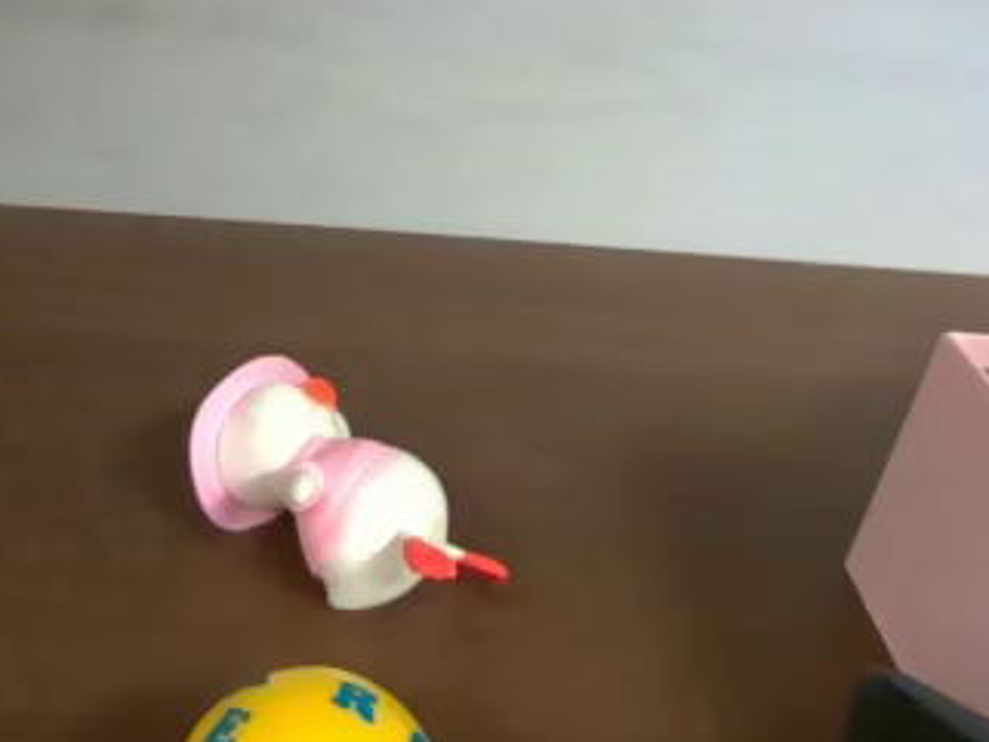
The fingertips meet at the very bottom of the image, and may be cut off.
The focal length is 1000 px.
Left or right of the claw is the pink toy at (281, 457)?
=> Left.
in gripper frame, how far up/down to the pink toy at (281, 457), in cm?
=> Down by 10.6cm.
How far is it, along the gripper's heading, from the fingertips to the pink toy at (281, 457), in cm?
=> 23.1cm.
